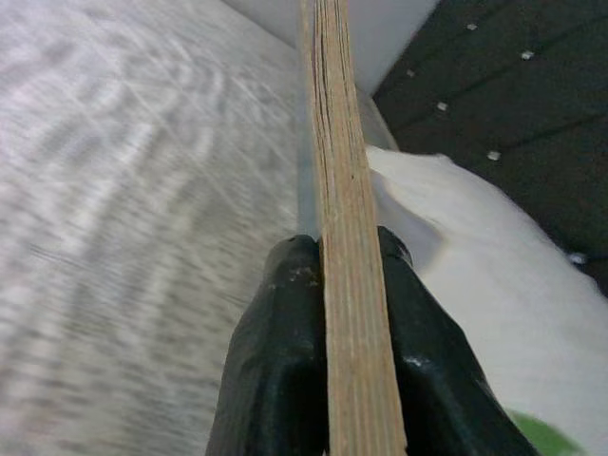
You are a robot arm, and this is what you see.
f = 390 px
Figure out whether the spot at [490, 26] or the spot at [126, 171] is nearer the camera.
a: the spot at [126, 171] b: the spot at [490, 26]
a: the spot at [126, 171]
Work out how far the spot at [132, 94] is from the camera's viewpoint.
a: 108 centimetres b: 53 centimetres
b: 53 centimetres
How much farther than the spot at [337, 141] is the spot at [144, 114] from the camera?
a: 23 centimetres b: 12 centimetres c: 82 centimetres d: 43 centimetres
d: 43 centimetres
